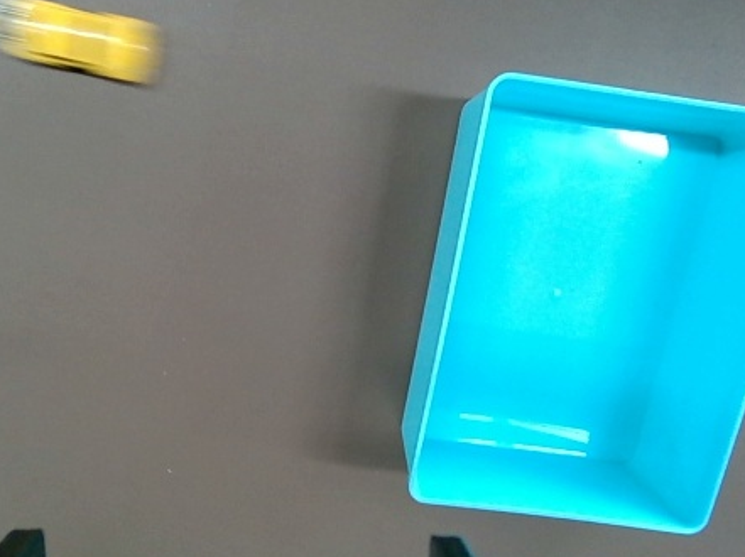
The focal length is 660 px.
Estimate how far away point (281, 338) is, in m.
0.579
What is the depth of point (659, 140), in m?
0.532
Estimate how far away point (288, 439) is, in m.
0.602
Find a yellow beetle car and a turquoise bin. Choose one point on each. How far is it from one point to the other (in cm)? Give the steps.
Yellow beetle car: at (110, 46), depth ≈ 52.2 cm
Turquoise bin: at (622, 225), depth ≈ 54.8 cm
Offset in the image plane ≈ 44.7 cm
Depth offset = 54.8 - 52.2 = 2.6 cm
Distance = √(offset in the image plane² + depth offset²) = √(44.7² + 2.6²) = 44.8 cm
